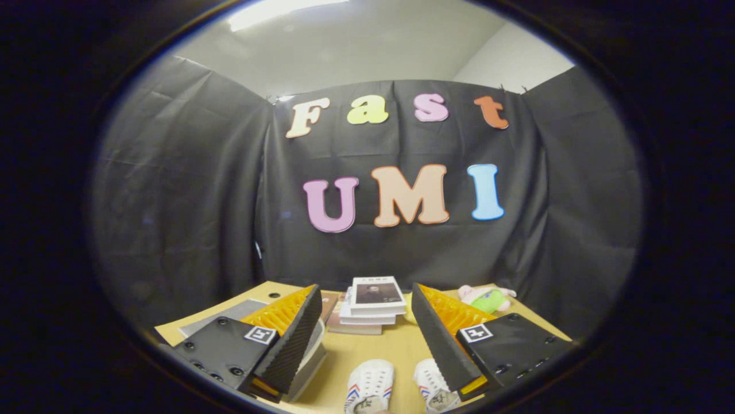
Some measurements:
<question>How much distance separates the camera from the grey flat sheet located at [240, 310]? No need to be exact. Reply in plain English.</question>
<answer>Around 32 cm.</answer>
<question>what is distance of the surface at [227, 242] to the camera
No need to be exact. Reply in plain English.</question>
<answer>Somewhere near 77 cm.</answer>
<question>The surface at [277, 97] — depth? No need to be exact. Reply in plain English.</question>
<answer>Roughly 106 cm.</answer>
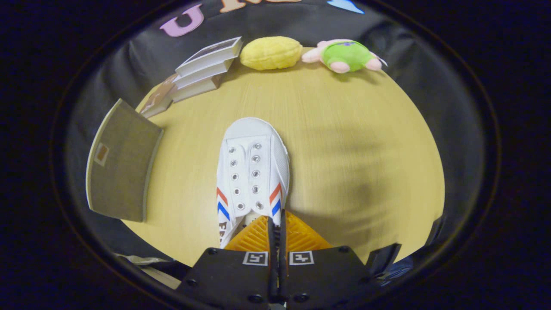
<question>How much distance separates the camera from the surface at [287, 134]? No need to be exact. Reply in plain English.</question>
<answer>Around 23 cm.</answer>
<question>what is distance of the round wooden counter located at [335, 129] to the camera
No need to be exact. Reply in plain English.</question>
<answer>Somewhere near 22 cm.</answer>
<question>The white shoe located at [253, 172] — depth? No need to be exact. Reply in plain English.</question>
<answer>Roughly 16 cm.</answer>
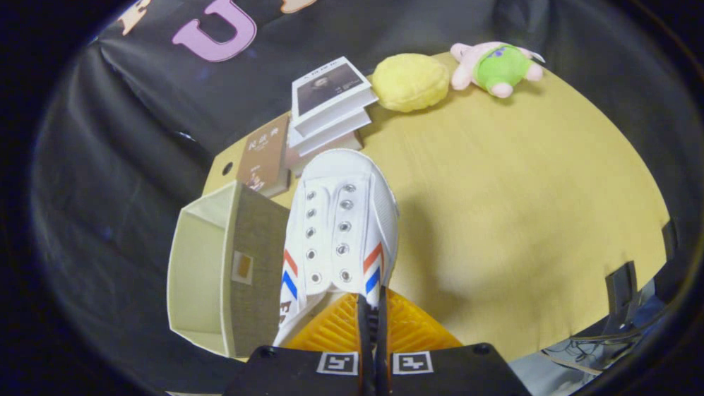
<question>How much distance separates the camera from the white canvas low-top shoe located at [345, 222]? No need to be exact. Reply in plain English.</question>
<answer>Around 15 cm.</answer>
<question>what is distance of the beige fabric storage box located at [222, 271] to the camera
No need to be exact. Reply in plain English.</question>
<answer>Somewhere near 23 cm.</answer>
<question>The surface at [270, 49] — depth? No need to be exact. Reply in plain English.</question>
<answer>Roughly 60 cm.</answer>
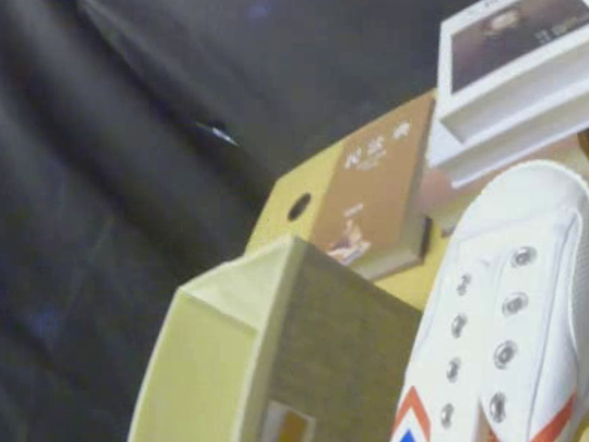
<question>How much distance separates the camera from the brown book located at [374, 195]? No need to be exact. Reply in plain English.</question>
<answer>Around 53 cm.</answer>
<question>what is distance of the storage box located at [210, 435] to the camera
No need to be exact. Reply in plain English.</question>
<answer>Somewhere near 41 cm.</answer>
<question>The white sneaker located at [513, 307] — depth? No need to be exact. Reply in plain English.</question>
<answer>Roughly 14 cm.</answer>
